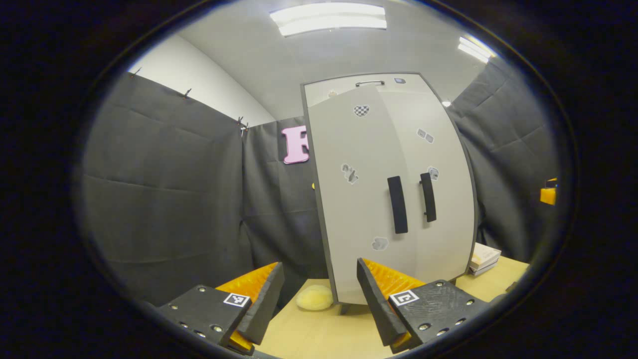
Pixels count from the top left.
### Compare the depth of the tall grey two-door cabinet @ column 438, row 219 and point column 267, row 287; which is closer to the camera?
Point column 267, row 287 sits closer.

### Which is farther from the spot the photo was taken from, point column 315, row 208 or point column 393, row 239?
Point column 315, row 208, by depth.

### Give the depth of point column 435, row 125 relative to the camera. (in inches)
I'd say 15.1 inches.

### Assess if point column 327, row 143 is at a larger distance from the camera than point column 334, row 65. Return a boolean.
false

